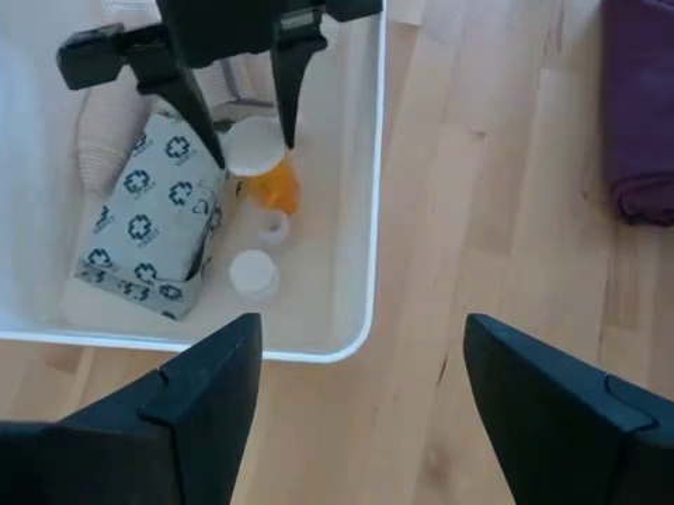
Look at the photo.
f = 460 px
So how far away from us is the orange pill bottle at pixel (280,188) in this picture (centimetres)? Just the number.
36.8
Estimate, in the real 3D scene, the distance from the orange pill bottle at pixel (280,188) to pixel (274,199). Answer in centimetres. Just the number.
1.9
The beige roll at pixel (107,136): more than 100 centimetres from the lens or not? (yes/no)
No.
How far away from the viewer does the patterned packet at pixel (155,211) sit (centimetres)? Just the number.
41.5
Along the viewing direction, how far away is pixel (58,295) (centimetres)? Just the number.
42.0
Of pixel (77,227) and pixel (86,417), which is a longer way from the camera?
pixel (77,227)
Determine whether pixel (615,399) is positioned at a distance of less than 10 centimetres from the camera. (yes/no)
Yes.
